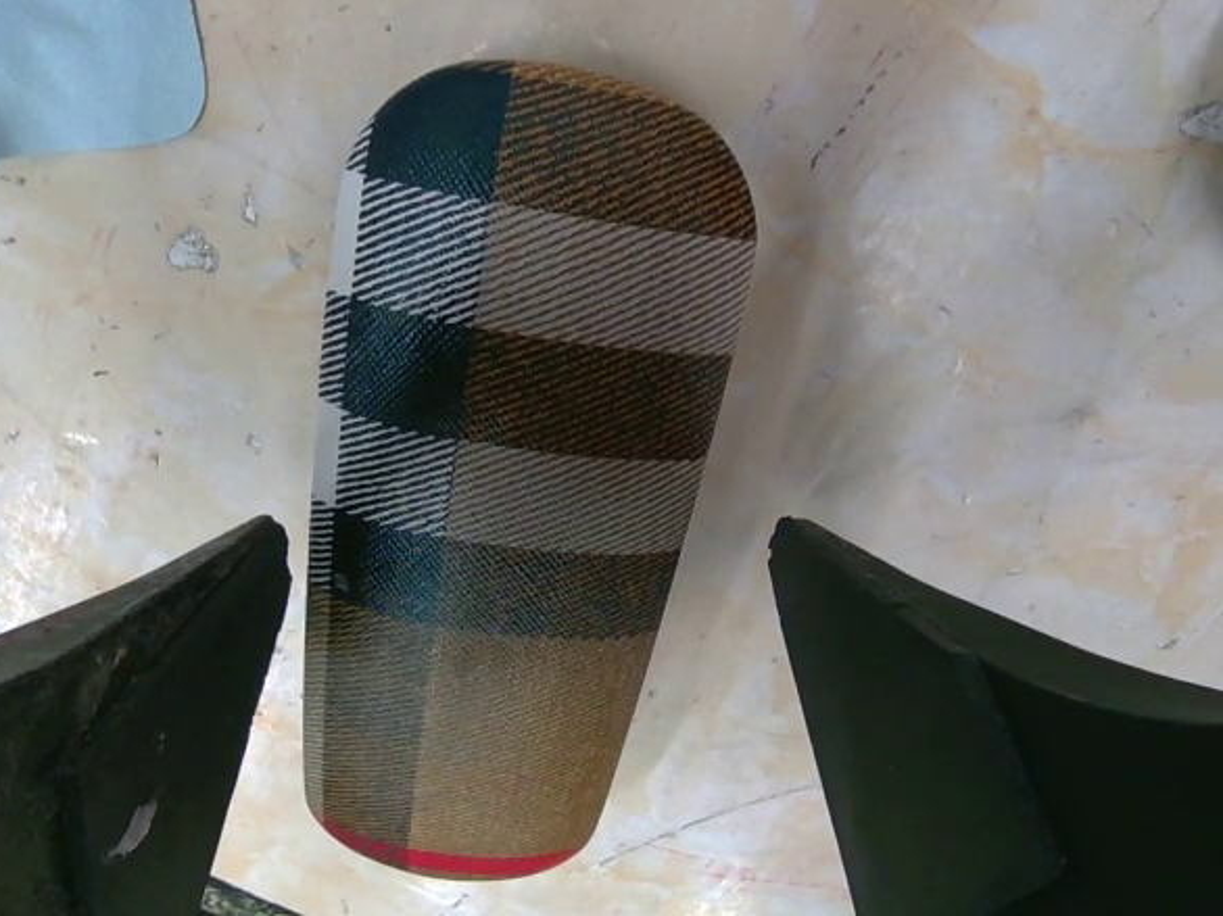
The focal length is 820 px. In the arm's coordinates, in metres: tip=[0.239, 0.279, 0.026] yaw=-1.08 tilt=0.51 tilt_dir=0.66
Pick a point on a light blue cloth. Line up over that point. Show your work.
Light blue cloth: pixel (42, 30)
Going straight down, the gripper lands at: (534, 532)
Gap right in the image ≈ -0.083 m
Gap up in the image ≈ 0.084 m
Image right, in the arm's axes = (cos(yaw), sin(yaw)) = (cos(-1.08), sin(-1.08)) = (0.471, -0.882)
Image up, in the arm's axes = (-sin(yaw), cos(yaw)) = (0.882, 0.471)
Move = gap right × image right + gap up × image up = -0.083 × (0.471, -0.882) + 0.084 × (0.882, 0.471) = (0.035, 0.113) m
Target = tip + move = (0.239, 0.279) + (0.035, 0.113) = (0.274, 0.392) m
Distance to move = √(0.035² + 0.113²) = 0.118 m
Already lined up (within 0.02 m)? 0.118 ≥ 0.02, so no
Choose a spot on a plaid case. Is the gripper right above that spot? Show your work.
Plaid case: pixel (543, 238)
Going straight down, the gripper lands at: (534, 532)
Gap right in the image ≈ 0.004 m
Gap up in the image ≈ 0.057 m
Image right, in the arm's axes = (cos(yaw), sin(yaw)) = (cos(-1.08), sin(-1.08)) = (0.471, -0.882)
Image up, in the arm's axes = (-sin(yaw), cos(yaw)) = (0.882, 0.471)
Move = gap right × image right + gap up × image up = 0.004 × (0.471, -0.882) + 0.057 × (0.882, 0.471) = (0.052, 0.023) m
Target = tip + move = (0.239, 0.279) + (0.052, 0.023) = (0.291, 0.302) m
Distance to move = √(0.052² + 0.023²) = 0.057 m
Lined up (within 0.02 m)? 0.057 ≥ 0.02, so no
